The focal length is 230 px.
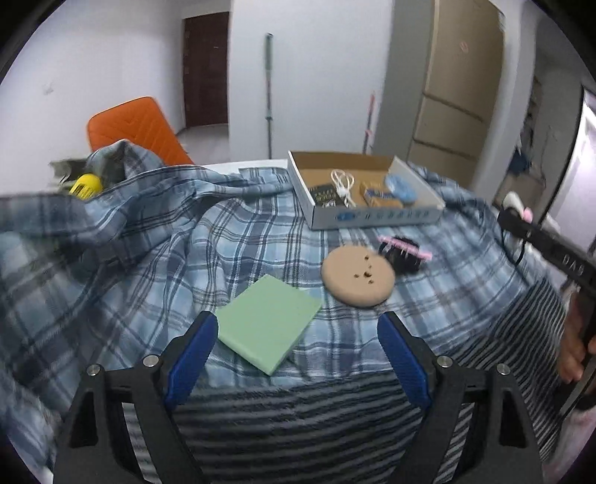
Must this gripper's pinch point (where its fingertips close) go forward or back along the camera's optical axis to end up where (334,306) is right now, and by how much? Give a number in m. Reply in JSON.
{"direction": "forward", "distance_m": 0.092}

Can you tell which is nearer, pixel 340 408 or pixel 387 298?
pixel 340 408

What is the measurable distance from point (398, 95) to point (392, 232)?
1.135 metres

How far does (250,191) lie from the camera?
33.1 cm

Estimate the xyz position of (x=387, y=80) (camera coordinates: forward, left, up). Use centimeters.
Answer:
(104.3, -55.3, 105.5)

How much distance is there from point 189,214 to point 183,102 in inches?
160.50

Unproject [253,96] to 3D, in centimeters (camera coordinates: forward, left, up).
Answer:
(111.7, 26.5, 91.5)

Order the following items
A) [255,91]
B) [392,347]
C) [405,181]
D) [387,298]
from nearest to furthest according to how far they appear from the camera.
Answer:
[392,347], [387,298], [405,181], [255,91]

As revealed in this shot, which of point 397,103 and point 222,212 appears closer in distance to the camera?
point 222,212

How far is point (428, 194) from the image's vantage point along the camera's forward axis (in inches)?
14.39

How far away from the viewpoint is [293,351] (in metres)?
0.182

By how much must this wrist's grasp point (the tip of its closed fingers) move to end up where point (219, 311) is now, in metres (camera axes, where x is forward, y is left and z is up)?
(0.070, 0.073, -0.021)

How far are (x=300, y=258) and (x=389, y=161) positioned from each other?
0.342 metres

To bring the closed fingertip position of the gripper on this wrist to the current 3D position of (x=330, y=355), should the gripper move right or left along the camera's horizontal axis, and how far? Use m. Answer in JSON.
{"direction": "right", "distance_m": 0.028}

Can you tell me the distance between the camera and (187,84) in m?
2.735

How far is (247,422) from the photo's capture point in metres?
0.105

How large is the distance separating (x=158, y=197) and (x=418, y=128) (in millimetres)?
1114

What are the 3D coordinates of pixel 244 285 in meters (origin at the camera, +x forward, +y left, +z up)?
(0.230, 0.055, -0.035)

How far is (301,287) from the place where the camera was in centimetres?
23.8

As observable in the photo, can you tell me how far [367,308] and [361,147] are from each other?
1.476m

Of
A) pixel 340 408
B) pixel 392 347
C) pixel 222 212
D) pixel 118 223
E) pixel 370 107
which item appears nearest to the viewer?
pixel 392 347

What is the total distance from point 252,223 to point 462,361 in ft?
0.998

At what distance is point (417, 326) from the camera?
210 mm

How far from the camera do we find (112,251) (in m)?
0.199

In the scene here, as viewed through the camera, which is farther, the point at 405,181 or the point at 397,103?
the point at 397,103

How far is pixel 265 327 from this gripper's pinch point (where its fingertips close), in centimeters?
7.2

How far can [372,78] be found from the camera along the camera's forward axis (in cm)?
107.7
